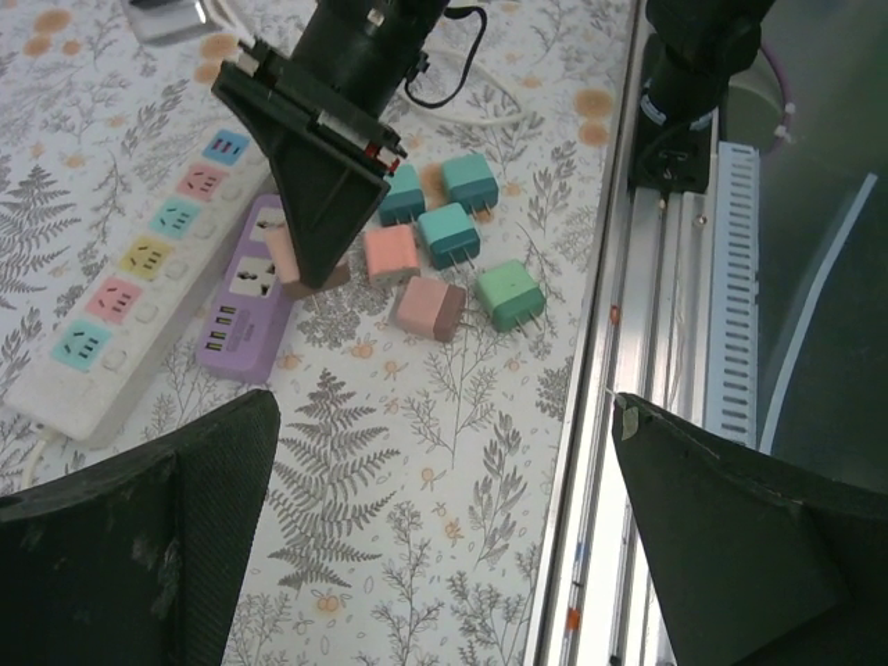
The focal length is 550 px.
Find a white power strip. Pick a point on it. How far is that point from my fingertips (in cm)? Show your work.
Where the fingertips would meet: pixel (443, 402), depth ≈ 14.9 cm
White power strip: pixel (85, 382), depth ≈ 39.8 cm
Forward = object depth − fingertip depth = 39.8 − 14.9 = 24.9 cm
Right of the fingertips ≈ -26.2 cm
Down from the fingertips ≈ 1.7 cm
Straight-line distance = √(forward² + right² + down²) = √(24.9² + (-26.2)² + 1.7²) = 36.2 cm
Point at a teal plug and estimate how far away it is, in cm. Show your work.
Location: (469, 183)
Edge pixels: (461, 157), (479, 211)
Span in pixels = √((479 − 461)² + (211 − 157)²) = 57 px
Physical span ≈ 5.1 cm
Distance from the camera = focal length × physical span / span in pixels = 550 × 5.1 / 57 = 49.2 cm
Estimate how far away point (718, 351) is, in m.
0.430
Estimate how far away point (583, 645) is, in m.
0.350
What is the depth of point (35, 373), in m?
0.402
